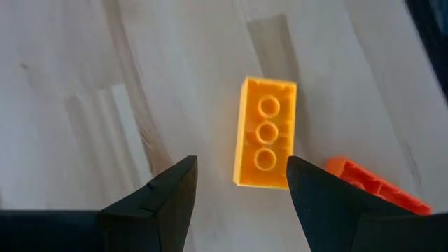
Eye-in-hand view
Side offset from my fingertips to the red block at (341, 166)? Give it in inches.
Something like 2.4 inches right.

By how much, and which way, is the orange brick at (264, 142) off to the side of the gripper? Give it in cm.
1.2 centimeters right.

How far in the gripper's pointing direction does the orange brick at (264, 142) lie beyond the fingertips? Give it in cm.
Roughly 2.4 centimeters ahead of the tips.

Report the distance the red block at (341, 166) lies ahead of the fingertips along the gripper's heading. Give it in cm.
The red block at (341, 166): 2.5 centimeters.

